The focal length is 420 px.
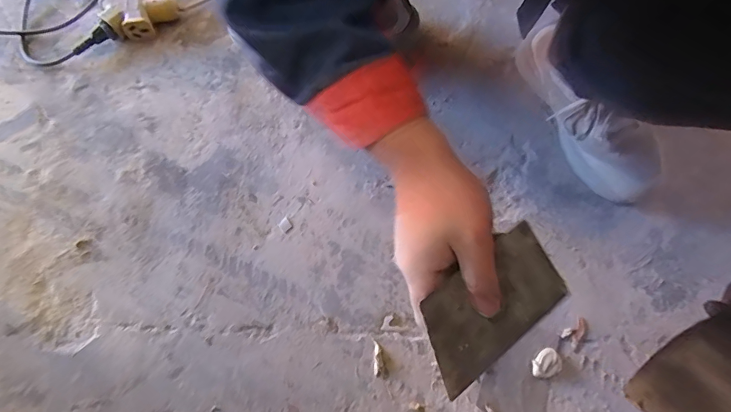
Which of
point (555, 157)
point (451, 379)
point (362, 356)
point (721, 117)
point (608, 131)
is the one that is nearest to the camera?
point (451, 379)

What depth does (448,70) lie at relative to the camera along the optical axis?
66.8 centimetres

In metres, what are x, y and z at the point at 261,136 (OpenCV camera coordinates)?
(-0.155, -0.102, 0.619)

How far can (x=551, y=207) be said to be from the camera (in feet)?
1.957

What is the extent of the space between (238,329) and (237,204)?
0.170 m

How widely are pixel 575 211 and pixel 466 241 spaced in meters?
0.371

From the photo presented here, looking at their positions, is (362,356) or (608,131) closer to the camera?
(362,356)

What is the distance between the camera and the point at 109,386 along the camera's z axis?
0.472m

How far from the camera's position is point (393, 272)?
0.547 metres

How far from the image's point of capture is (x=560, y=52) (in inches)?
21.35

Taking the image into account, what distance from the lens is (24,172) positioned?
0.573 m

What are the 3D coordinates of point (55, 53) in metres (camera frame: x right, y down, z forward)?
(-0.499, -0.245, 0.650)

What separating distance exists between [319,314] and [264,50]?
0.331m

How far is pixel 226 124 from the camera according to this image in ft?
2.049

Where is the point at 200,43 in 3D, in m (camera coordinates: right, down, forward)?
(-0.273, -0.267, 0.685)

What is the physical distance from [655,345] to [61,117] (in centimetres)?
86.8

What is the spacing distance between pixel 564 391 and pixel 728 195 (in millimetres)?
362

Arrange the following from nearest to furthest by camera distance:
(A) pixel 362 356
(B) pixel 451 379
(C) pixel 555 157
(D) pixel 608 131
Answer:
1. (B) pixel 451 379
2. (A) pixel 362 356
3. (D) pixel 608 131
4. (C) pixel 555 157

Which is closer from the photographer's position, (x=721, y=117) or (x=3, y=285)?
(x=721, y=117)

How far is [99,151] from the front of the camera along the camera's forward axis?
1.954 ft

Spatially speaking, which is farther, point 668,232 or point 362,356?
point 668,232

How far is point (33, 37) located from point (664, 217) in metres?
0.996

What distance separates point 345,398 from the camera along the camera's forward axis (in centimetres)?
48.5
